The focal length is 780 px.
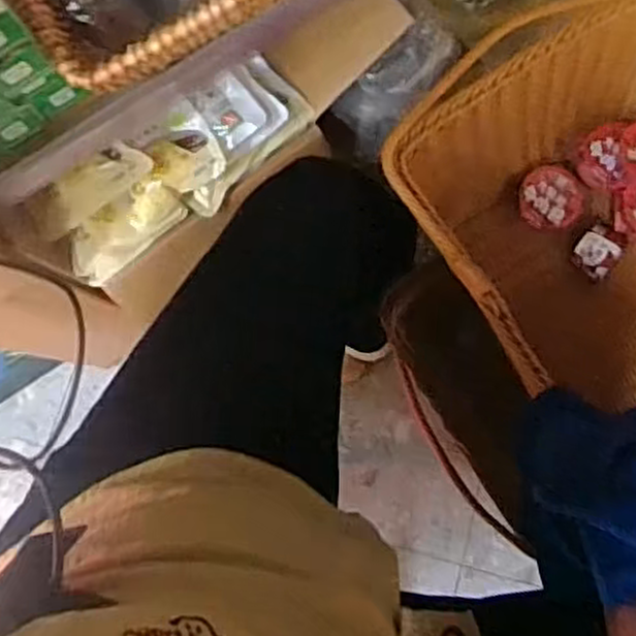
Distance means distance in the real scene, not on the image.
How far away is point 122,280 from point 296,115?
10.06 inches

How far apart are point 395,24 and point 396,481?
62.3 cm

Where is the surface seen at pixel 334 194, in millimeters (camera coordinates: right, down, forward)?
(15, -112, 698)

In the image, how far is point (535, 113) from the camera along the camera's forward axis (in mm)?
759

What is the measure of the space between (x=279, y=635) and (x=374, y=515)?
0.722 metres

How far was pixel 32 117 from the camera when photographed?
0.610 meters

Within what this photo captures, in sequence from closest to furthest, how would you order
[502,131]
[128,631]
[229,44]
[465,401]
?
1. [128,631]
2. [229,44]
3. [502,131]
4. [465,401]

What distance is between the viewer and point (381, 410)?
3.661 feet

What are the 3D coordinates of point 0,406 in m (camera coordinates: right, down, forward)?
(-0.456, 0.124, 1.187)

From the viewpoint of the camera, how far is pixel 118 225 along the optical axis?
791mm

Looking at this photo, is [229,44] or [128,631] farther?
[229,44]

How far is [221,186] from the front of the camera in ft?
2.698

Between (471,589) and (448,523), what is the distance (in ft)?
0.292

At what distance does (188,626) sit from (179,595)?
127mm

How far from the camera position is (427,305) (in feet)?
3.508

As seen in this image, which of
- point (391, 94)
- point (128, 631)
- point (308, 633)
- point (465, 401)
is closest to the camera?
point (128, 631)

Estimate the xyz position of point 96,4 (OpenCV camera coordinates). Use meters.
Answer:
(-0.162, -0.230, 0.568)

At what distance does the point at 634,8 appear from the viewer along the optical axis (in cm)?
67.8

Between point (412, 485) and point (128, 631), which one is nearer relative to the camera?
point (128, 631)

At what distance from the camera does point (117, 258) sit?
0.823m

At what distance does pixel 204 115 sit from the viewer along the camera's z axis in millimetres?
783

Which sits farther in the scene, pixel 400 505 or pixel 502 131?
pixel 400 505

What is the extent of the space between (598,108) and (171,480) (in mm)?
614
